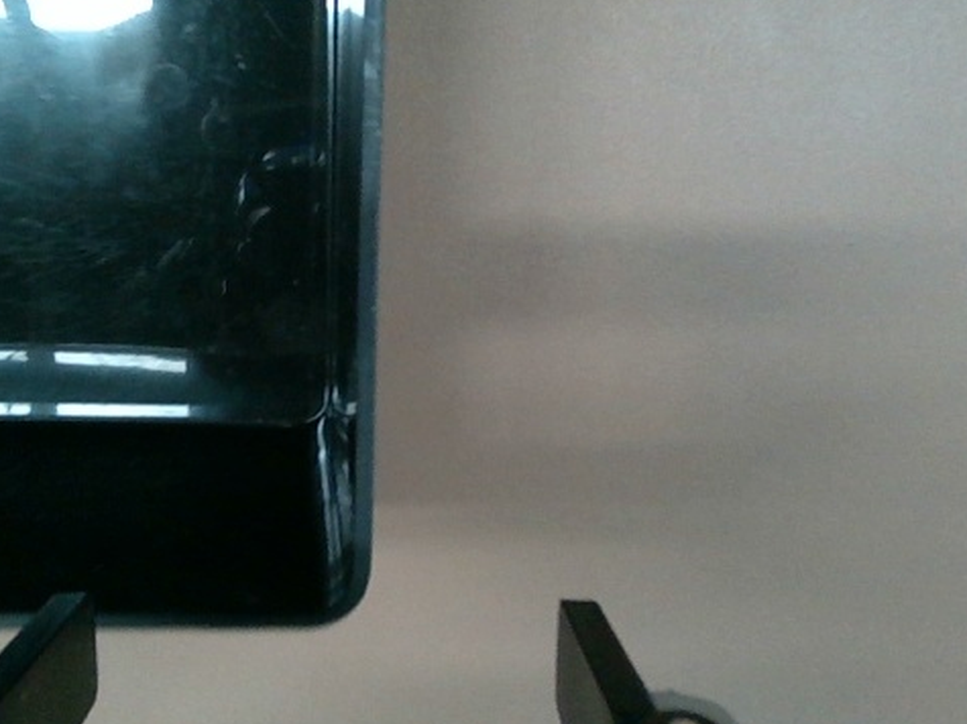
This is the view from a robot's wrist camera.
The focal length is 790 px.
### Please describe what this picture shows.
The picture shows part of a shiny black tray on a plain beige-grey surface, with two dark gripper fingers visible at the bottom edge.

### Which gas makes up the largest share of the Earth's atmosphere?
Nitrogen.

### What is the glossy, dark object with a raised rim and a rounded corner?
It appears to be a black plastic tray or shallow bin.

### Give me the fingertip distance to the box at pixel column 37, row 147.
16.9 centimetres

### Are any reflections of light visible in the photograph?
Yes, there are.

